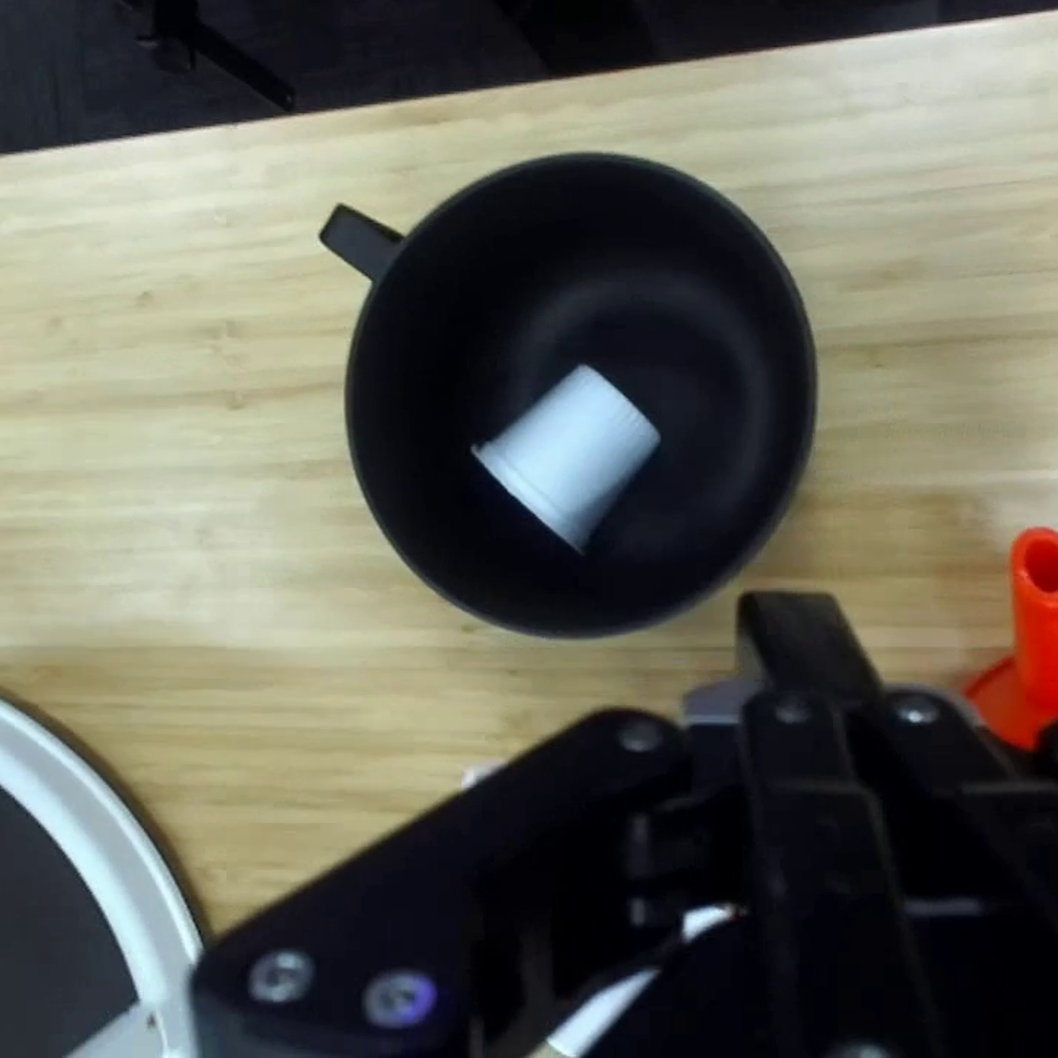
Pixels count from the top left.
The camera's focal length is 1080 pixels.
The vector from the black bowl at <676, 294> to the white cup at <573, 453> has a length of 68 mm.
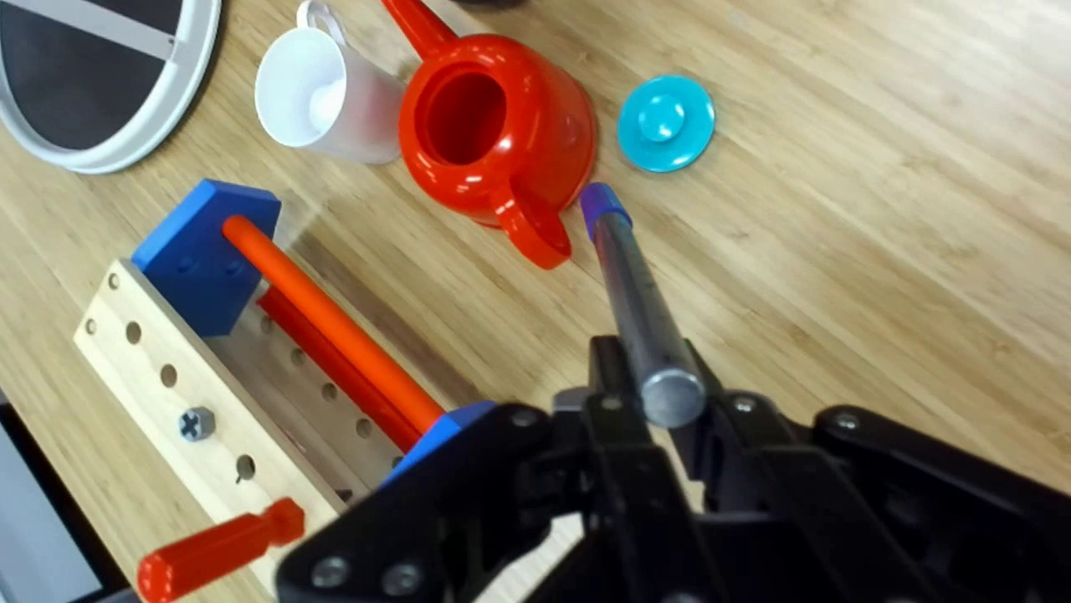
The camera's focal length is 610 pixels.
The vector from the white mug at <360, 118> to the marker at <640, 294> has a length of 272 mm.
